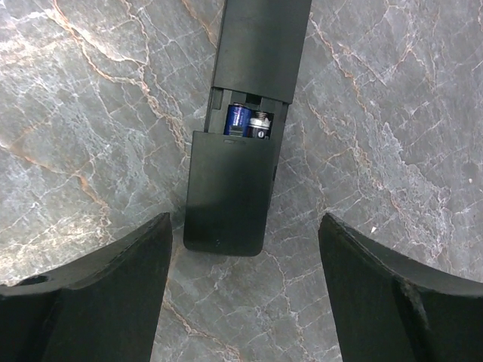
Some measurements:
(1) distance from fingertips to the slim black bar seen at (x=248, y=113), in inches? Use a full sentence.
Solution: The distance from the fingertips to the slim black bar seen at (x=248, y=113) is 1.9 in.
